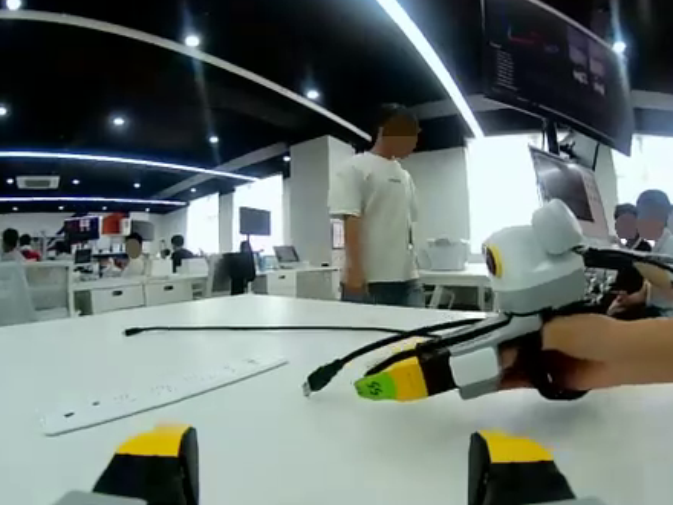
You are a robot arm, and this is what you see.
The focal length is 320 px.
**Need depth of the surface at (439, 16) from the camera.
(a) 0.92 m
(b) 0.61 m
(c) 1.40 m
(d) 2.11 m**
d

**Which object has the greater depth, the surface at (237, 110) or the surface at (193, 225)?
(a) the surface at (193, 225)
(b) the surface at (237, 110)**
a

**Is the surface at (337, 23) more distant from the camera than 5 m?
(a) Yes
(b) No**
b

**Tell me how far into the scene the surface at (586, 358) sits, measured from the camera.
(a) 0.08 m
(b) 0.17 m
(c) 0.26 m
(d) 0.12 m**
b

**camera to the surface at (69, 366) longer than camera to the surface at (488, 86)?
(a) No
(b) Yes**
a

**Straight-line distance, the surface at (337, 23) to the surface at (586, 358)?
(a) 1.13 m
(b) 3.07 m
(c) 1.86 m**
b

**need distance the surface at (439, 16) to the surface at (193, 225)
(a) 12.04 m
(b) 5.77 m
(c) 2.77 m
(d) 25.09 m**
b

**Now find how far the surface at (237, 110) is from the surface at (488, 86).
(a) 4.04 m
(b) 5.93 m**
a

